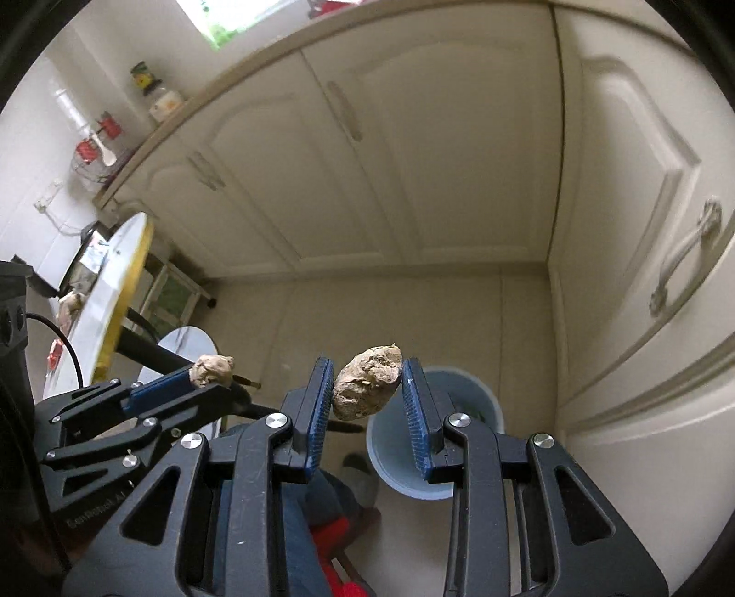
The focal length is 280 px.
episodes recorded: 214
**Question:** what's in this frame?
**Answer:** A gripper holds a lumpy beige piece in a kitchen with pale cabinets, with a second gripper to the left and a bucket on the floor below.

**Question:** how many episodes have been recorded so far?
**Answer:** 214 episodes have been recorded.

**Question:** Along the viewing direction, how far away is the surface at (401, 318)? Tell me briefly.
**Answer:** Its depth is about 0.92 m.

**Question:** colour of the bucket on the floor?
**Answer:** Light blue.

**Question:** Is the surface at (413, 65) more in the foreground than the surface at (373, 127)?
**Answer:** yep

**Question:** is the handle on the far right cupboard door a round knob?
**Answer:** No, it's a long bar-style handle.

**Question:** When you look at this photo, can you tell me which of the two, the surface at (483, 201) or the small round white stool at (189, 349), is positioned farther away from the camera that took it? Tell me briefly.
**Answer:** The surface at (483, 201), it's more distant.

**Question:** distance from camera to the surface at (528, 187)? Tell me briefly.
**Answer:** About 0.54 m from the camera.

